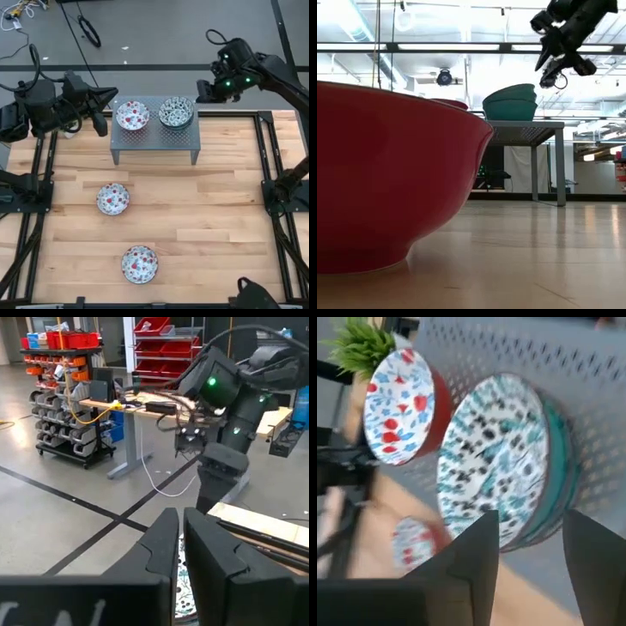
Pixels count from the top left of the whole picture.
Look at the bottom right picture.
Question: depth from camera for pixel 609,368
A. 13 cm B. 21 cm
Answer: B. 21 cm

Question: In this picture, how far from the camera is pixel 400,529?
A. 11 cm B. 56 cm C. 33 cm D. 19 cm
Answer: B. 56 cm

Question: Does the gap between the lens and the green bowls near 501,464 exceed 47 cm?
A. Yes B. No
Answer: B. No

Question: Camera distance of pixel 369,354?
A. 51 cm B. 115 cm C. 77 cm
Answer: A. 51 cm

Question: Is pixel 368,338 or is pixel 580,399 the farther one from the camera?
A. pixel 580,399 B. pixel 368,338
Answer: B. pixel 368,338

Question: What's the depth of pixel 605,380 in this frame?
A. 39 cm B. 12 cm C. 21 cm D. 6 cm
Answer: C. 21 cm

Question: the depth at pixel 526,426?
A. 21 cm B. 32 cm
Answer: A. 21 cm

